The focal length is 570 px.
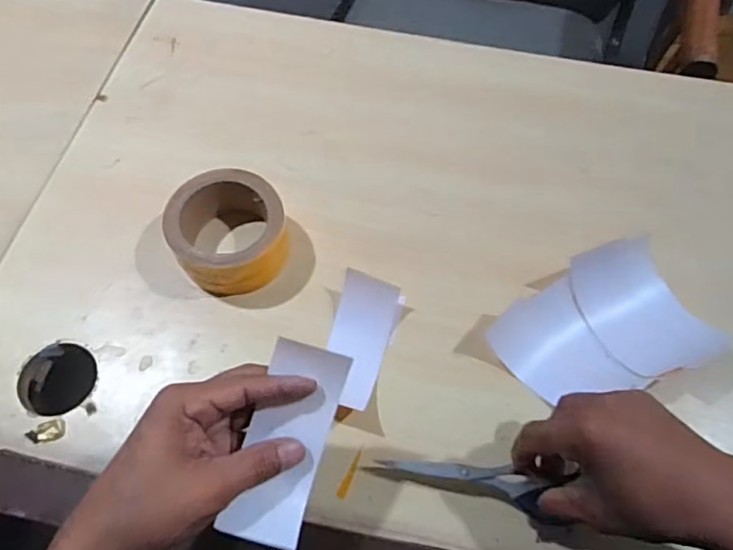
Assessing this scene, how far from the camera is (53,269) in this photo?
0.525m

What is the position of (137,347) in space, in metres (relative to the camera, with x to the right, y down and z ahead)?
(-0.198, 0.063, 0.491)

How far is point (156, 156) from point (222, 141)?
0.228ft

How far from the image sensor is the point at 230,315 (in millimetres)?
505

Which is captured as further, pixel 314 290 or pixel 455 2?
pixel 455 2

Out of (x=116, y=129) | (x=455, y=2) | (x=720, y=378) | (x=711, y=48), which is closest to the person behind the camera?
(x=720, y=378)

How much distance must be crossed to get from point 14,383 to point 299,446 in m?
0.279

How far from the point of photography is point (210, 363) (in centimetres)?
48.7

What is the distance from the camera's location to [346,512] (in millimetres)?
426

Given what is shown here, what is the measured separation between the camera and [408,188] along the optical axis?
1.855ft

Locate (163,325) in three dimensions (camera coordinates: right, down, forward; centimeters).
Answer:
(-17.9, 4.5, 50.0)

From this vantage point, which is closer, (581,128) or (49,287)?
(49,287)

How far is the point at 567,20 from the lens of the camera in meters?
1.124

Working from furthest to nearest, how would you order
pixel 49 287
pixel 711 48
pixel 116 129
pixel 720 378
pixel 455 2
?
pixel 455 2 > pixel 711 48 > pixel 116 129 > pixel 49 287 > pixel 720 378

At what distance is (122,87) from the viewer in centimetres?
63.3

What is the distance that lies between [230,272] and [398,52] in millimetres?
347

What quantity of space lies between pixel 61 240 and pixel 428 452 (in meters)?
0.391

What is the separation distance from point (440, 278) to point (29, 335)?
1.200ft

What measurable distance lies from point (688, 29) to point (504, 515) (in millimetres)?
820

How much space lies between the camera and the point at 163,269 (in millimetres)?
524

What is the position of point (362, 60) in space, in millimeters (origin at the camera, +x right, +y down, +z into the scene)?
(-5, -244, 650)

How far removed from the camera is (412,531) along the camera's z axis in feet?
1.390

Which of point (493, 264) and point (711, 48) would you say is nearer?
point (493, 264)
